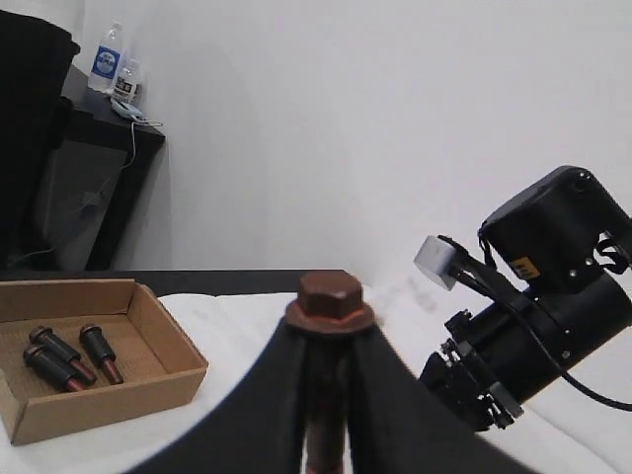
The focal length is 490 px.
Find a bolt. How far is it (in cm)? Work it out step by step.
Pixel: (328, 293)
Edges: (298, 295), (361, 295)
Apparent size = 361 − 298 = 63 px
Actual size ≈ 1.3 cm
Distance from the camera = focal length × actual size ÷ apparent size = 490 × 1.3 ÷ 63 = 10.1 cm
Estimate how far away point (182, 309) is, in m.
0.59
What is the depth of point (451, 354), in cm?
32.7
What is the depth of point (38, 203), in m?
1.85
